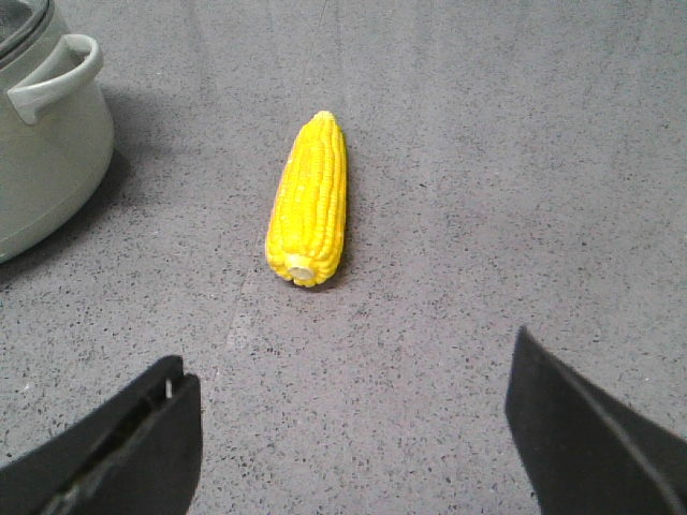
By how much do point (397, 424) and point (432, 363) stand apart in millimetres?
45

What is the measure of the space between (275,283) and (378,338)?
0.275ft

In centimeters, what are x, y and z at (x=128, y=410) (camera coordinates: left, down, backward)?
(3.5, 2.7, -8.9)

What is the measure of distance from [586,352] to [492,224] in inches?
4.57

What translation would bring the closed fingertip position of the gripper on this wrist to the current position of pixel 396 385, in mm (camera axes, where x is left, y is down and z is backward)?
(-31, 52, -198)

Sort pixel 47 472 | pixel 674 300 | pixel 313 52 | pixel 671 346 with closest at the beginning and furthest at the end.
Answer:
1. pixel 47 472
2. pixel 671 346
3. pixel 674 300
4. pixel 313 52

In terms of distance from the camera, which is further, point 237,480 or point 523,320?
point 523,320

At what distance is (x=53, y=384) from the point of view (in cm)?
32.4

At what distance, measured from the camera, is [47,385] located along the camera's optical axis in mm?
323

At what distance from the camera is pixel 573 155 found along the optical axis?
0.451 m

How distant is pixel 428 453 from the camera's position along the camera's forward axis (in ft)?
0.943

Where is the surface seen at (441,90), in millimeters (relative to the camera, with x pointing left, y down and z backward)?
(-101, -154, -527)

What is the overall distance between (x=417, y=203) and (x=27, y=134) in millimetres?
275

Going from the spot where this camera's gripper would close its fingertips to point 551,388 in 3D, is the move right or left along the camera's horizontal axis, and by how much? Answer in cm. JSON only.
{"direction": "right", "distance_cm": 3.4}

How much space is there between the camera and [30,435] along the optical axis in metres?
0.303

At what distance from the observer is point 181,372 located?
105 mm

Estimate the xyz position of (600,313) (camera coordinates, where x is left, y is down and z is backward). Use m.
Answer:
(-0.168, 0.044, -0.343)

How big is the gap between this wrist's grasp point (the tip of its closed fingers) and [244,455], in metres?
0.200

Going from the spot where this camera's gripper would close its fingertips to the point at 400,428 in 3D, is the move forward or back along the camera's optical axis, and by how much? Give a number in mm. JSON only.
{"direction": "forward", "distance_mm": 180}

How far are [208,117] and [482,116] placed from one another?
0.259 meters

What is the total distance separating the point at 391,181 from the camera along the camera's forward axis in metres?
0.438

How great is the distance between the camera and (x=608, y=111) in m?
0.492

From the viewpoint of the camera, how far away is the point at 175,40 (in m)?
0.616

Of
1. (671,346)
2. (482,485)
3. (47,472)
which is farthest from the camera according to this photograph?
(671,346)

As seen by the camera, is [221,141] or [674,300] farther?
[221,141]

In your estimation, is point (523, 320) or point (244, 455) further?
point (523, 320)

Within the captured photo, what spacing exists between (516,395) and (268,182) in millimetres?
356
